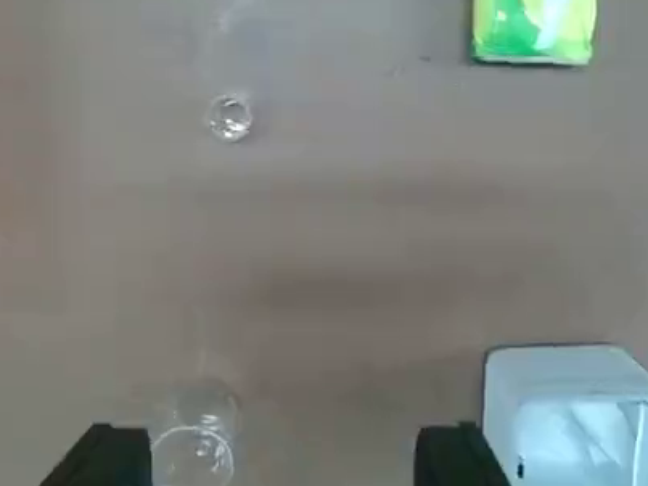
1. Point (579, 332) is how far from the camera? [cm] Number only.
63
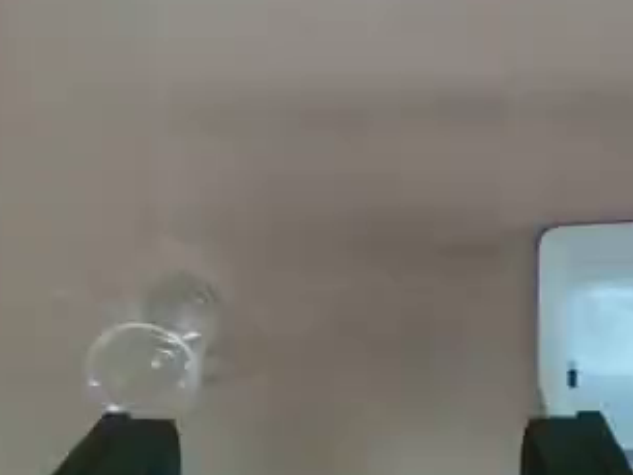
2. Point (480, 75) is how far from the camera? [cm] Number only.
57
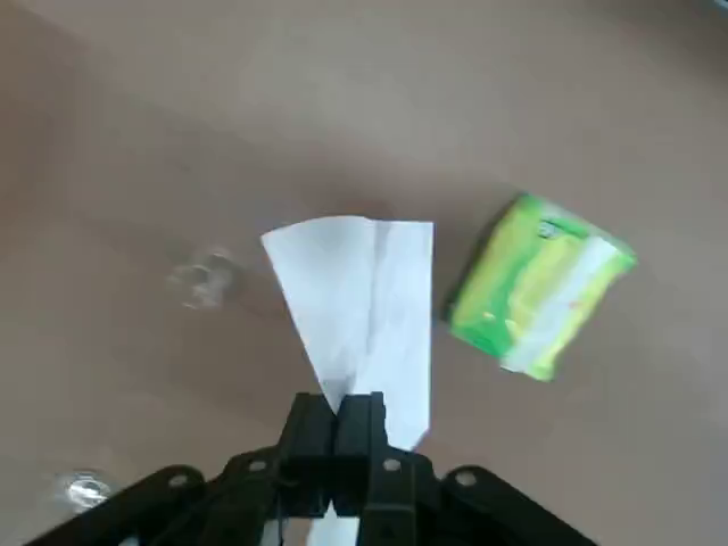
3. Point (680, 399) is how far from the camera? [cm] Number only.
44
